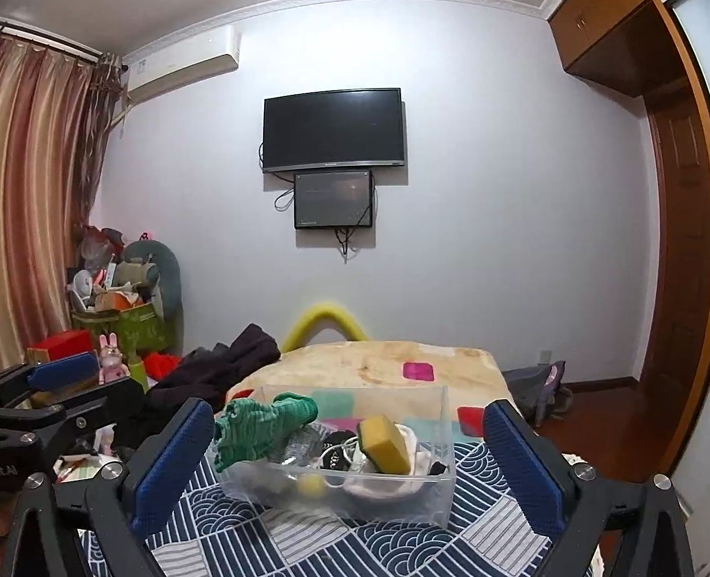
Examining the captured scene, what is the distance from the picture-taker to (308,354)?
0.930 m

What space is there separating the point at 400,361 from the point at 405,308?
30.74 inches

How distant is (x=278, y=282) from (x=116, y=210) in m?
1.322

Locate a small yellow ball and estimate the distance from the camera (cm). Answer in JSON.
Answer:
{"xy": [311, 485], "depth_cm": 25.3}

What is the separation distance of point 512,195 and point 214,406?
5.351ft

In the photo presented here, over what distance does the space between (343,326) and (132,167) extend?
1.754m

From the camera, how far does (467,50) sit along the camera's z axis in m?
1.377

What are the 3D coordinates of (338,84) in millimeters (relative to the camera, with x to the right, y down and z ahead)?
(-79, -1104, 1490)

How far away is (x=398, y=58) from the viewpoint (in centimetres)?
143.1

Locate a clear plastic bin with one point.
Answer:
[408, 505]

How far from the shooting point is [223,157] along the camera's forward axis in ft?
5.293

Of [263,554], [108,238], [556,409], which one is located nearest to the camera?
[263,554]

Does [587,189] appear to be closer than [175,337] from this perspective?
Yes

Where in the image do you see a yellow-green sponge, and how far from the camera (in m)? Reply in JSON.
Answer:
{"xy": [385, 445], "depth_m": 0.255}

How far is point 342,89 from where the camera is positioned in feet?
4.900

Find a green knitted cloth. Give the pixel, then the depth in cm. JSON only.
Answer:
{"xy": [251, 427], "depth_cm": 25.6}

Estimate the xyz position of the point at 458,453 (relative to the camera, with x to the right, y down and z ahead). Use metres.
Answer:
(0.127, 0.197, 0.339)

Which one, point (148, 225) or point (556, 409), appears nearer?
point (556, 409)

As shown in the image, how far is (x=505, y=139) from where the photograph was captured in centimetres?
145.5

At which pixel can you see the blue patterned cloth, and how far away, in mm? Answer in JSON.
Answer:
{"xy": [335, 573], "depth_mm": 198}

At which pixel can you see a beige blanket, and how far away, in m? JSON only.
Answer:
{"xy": [387, 365], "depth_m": 0.870}

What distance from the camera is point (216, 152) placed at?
161.1 cm

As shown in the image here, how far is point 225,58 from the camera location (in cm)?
141.2
